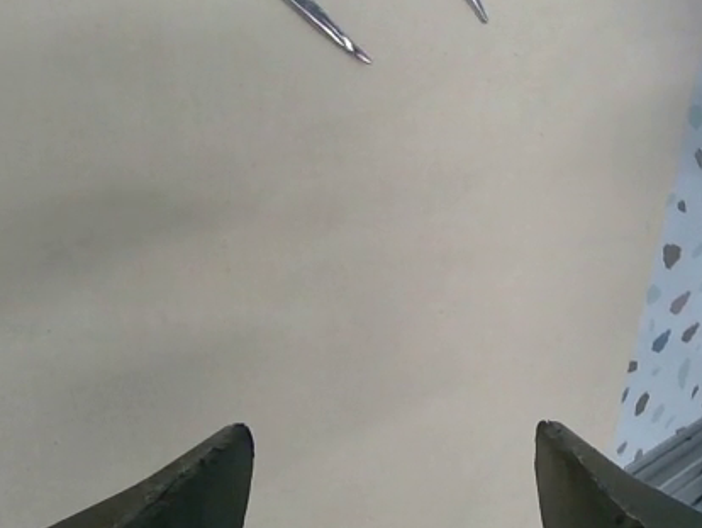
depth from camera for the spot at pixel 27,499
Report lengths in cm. 21.1 centimeters.
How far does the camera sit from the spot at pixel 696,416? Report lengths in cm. 43.8 centimeters.
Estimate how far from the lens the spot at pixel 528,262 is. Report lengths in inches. 11.9 inches.
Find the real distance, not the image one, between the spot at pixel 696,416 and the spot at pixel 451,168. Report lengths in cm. 30.6 centimeters.
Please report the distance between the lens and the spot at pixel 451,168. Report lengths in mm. 264 millimeters.
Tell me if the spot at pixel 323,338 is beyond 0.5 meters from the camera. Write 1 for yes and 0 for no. 0
